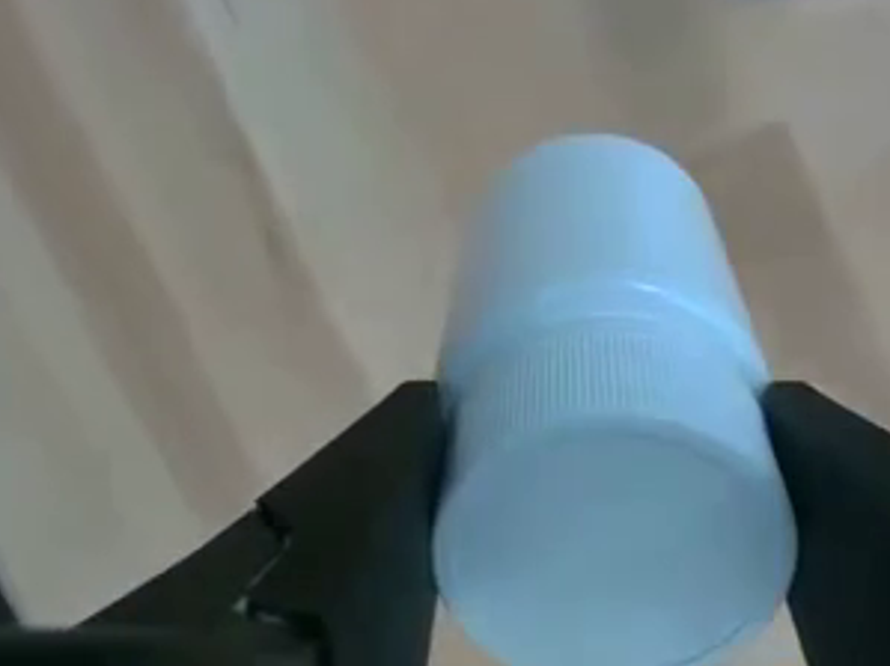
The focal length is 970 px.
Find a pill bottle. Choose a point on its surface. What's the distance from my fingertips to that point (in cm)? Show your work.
Where the fingertips would meet: pixel (623, 435), depth ~ 10.9 cm
Pill bottle: pixel (608, 456), depth ~ 8.7 cm
Forward = object depth - fingertip depth = 8.7 - 10.9 = -2.2 cm
Right of the fingertips ~ -0.3 cm
Down from the fingertips ~ -0.2 cm
Total distance = sqrt(forward**2 + right**2 + down**2) = sqrt((-2.2)**2 + (-0.3)**2 + (-0.2)**2) = 2.2 cm
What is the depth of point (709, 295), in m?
0.109
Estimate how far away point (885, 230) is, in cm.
25.6
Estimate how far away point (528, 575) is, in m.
0.092
